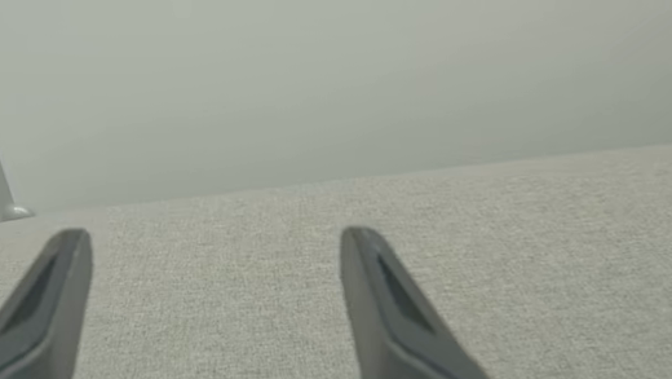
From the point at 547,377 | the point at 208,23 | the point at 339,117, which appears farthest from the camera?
the point at 339,117

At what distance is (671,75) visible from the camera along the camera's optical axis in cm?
71.6

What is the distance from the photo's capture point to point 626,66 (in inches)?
27.79

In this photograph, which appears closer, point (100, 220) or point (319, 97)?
point (100, 220)

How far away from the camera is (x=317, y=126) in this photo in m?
0.702

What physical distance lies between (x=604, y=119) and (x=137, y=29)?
1.622 ft

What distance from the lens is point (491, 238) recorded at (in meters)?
0.380

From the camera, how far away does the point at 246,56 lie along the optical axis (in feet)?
2.148

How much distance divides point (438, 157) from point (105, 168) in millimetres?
376

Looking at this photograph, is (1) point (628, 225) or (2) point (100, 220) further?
(2) point (100, 220)

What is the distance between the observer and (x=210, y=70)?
65.7 cm

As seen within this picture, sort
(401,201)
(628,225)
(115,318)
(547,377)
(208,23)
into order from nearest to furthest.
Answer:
(547,377) < (115,318) < (628,225) < (401,201) < (208,23)

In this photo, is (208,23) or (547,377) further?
(208,23)

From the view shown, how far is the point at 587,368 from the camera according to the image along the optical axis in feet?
0.950

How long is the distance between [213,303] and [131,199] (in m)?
0.428

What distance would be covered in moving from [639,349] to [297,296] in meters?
0.152

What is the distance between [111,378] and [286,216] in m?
0.169

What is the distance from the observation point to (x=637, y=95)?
0.723 metres

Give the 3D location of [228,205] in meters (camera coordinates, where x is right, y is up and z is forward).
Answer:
(-0.077, -0.011, 0.453)

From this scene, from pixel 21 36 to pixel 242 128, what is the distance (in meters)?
0.257

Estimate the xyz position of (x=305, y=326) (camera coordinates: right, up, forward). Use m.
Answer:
(-0.015, -0.068, 0.316)

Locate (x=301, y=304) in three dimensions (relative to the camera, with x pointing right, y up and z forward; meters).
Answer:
(-0.018, -0.060, 0.333)

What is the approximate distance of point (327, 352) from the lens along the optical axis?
30.1 cm
